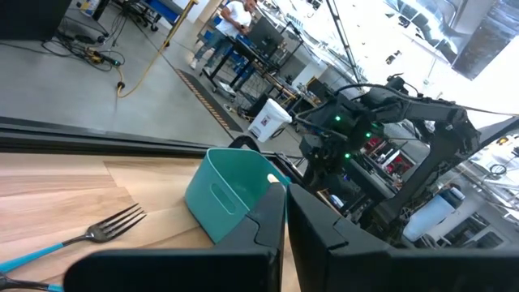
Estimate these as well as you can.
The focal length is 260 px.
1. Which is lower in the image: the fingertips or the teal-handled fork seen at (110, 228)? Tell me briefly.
In the image, the teal-handled fork seen at (110, 228) appears lower than the fingertips.
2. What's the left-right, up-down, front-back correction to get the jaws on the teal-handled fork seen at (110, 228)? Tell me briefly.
161 mm to the left, 107 mm down and 120 mm forward in the gripper frame.
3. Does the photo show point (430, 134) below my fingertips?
No.
